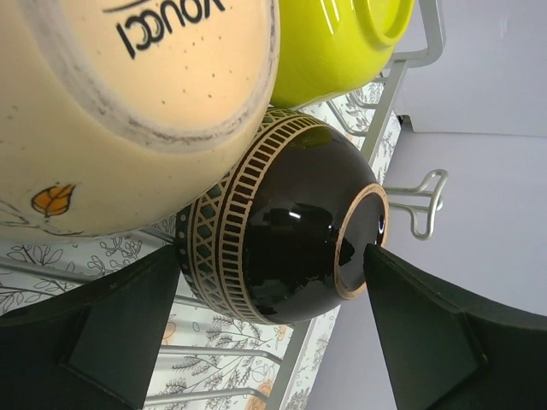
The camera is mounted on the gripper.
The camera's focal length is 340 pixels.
> Fingertips to the dark brown bowl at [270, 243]: how far in centimeters?
around 2.4cm
